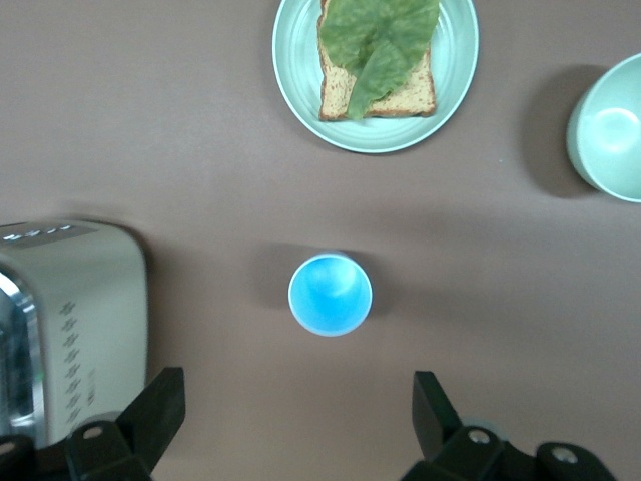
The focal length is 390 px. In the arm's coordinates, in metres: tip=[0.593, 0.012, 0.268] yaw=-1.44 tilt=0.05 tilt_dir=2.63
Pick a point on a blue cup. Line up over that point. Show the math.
Blue cup: at (331, 288)
Going straight down, the gripper lands at: (321, 270)
Offset right in the picture ≈ 0.009 m
Offset up in the picture ≈ -0.021 m
Picture right, in the arm's axes = (cos(yaw), sin(yaw)) = (cos(-1.44), sin(-1.44)) = (0.130, -0.991)
Picture up, in the arm's axes = (-sin(yaw), cos(yaw)) = (0.991, 0.130)
Move = offset right × picture right + offset up × picture up = 0.009 × (0.130, -0.991) + (-0.021) × (0.991, 0.130) = (-0.020, -0.012) m
New position = tip + move = (0.593, 0.012) + (-0.020, -0.012) = (0.573, 0.000) m
Distance to move = √((-0.020)² + (-0.012)²) = 0.023 m
Lined up already (within 0.02 m)? 0.023 ≥ 0.02, so no
